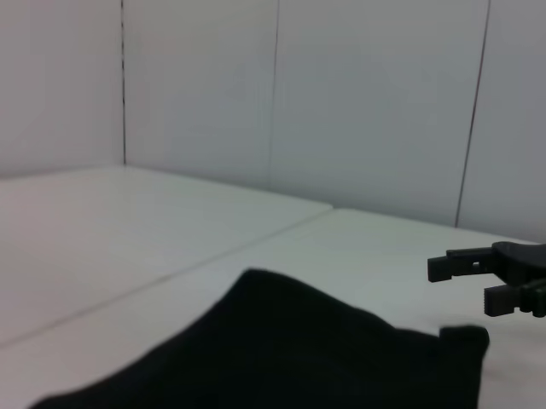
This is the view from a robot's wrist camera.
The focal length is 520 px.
[request] How much farther from the camera is the spot at 426,221 than the shirt near 281,349?
[a] 0.270 m
[b] 0.089 m
[c] 0.155 m
[d] 0.471 m
[reply] [d] 0.471 m
[request] What distance separates the spot at 144,174 from the camera?
[a] 5.489 m
[b] 1.914 m
[c] 1.130 m
[d] 3.241 m
[reply] [c] 1.130 m
[request] Quick one: depth of the spot at 441,120?
[a] 0.872 m
[b] 0.400 m
[reply] [a] 0.872 m
[request] Judging from the image, how far is the spot at 298,189 from the shirt near 281,349?
[a] 1.290 m
[b] 0.284 m
[c] 0.133 m
[d] 0.606 m
[reply] [d] 0.606 m
[request] Say which is more distant from the camera: the spot at 542,241 or the spot at 298,189.
[a] the spot at 542,241
[b] the spot at 298,189
[reply] [b] the spot at 298,189
[request] The spot at 454,200 — depth?
[a] 0.472 m
[b] 0.884 m
[reply] [b] 0.884 m
[request] How far does the camera sit from the spot at 338,82?
[a] 0.636 m
[b] 2.061 m
[c] 1.393 m
[d] 0.941 m
[reply] [d] 0.941 m
